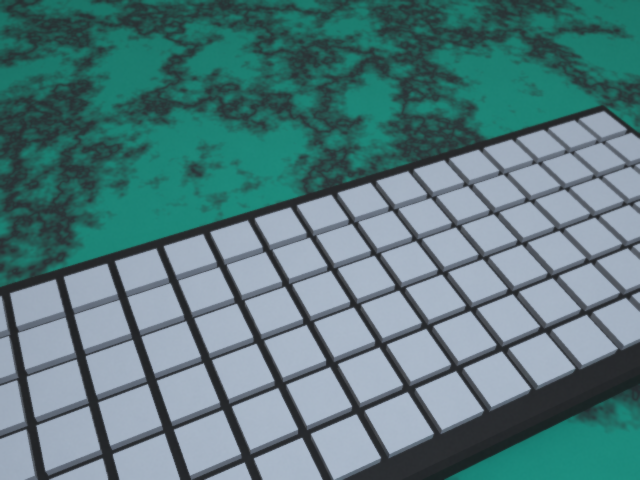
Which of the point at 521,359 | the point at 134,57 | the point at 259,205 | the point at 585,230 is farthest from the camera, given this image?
the point at 134,57

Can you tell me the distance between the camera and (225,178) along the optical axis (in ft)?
1.008

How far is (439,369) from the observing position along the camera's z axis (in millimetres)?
220

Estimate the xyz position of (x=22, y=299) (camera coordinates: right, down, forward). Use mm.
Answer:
(-107, 21, 234)

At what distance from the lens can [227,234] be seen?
10.20 inches

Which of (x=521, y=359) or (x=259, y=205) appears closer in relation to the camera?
(x=521, y=359)

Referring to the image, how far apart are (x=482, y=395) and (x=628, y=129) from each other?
0.179 metres

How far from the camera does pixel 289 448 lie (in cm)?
19.9

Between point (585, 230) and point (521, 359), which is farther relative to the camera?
point (585, 230)

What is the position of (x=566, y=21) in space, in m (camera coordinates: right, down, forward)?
(0.160, -0.141, 0.421)

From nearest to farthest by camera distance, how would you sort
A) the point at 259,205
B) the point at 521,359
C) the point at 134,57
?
the point at 521,359 → the point at 259,205 → the point at 134,57

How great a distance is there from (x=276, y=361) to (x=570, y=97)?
0.242 metres

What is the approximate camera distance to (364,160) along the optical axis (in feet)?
1.047

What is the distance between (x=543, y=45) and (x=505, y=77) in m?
0.048

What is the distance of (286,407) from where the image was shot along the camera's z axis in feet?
0.682

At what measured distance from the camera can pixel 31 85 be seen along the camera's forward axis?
0.354 metres

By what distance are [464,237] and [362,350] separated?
7.1 centimetres

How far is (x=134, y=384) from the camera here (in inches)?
8.43

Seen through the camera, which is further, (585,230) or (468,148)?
(468,148)

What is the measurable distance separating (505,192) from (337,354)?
0.368 feet

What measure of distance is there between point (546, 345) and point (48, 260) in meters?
0.198

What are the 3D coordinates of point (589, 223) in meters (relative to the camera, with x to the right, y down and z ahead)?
(0.112, -0.007, 0.270)

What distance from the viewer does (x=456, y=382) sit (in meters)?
0.216
